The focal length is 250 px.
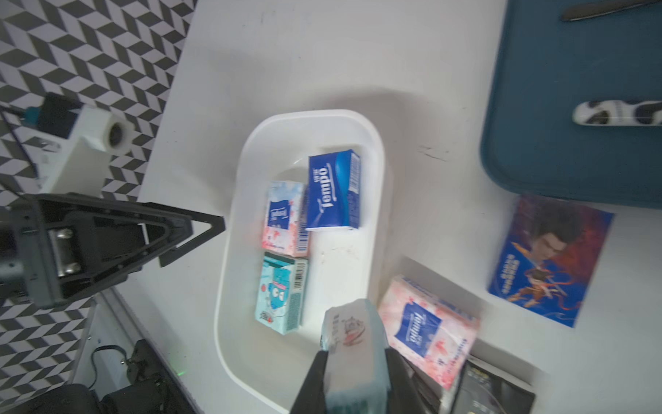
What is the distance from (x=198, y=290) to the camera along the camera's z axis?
35.8cm

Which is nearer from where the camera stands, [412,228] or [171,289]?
[412,228]

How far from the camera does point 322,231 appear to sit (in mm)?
267

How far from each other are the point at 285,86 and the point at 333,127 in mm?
123

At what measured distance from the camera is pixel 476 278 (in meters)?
0.195

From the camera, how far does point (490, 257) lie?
0.193m

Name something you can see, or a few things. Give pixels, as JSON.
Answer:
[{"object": "teal packet", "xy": [351, 330]}]

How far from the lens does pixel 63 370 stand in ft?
1.746

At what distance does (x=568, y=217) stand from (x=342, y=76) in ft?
0.752

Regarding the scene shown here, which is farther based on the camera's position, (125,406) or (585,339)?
(125,406)

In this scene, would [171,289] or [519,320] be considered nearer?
[519,320]

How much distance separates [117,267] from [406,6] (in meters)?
0.328

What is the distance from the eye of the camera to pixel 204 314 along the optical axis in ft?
1.139

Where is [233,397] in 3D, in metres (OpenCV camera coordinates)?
(-0.124, 0.227, 0.304)

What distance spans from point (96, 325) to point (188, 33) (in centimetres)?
57.8

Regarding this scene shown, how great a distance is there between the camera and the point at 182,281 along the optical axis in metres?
0.378

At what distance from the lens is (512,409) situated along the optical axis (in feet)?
0.534

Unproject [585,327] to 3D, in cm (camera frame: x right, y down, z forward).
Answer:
(17.5, 7.8, 16.3)
